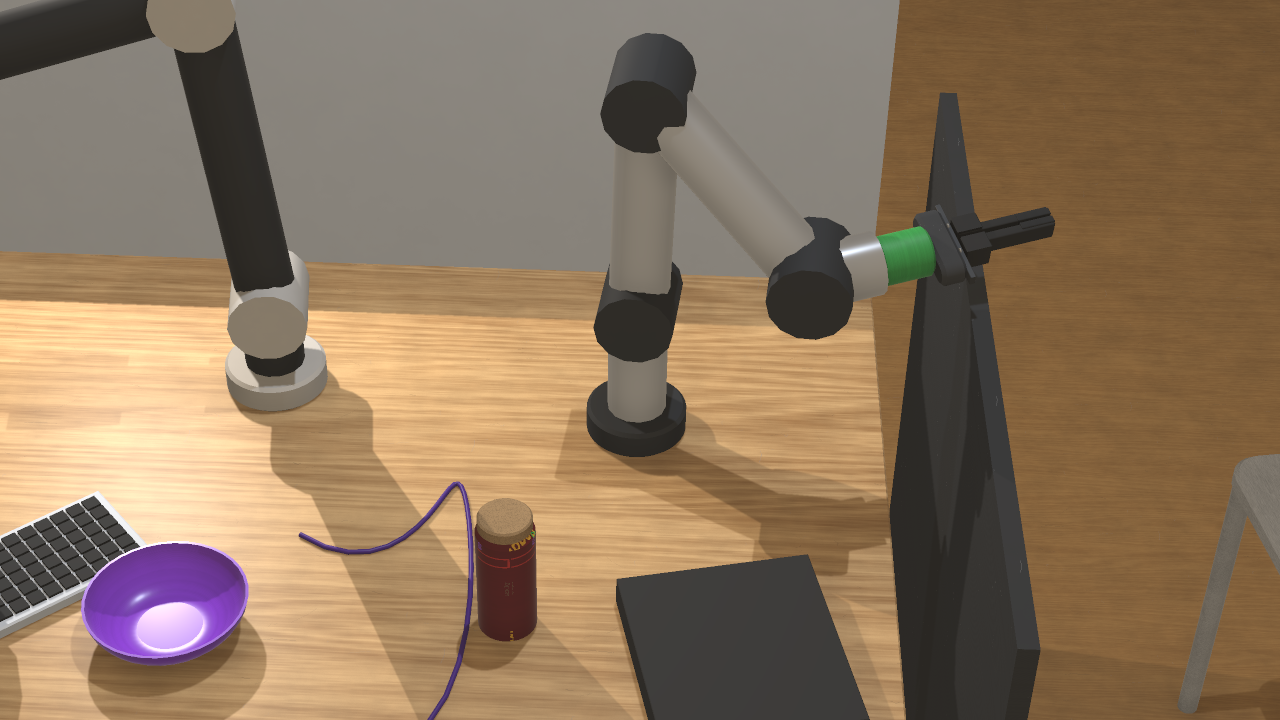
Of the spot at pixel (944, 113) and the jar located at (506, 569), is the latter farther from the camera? Nope.
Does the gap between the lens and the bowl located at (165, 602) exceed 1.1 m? Yep.
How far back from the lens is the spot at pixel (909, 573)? 2.73 m.
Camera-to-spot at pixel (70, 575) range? 2.29 m.
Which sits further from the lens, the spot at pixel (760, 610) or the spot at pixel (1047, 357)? The spot at pixel (1047, 357).
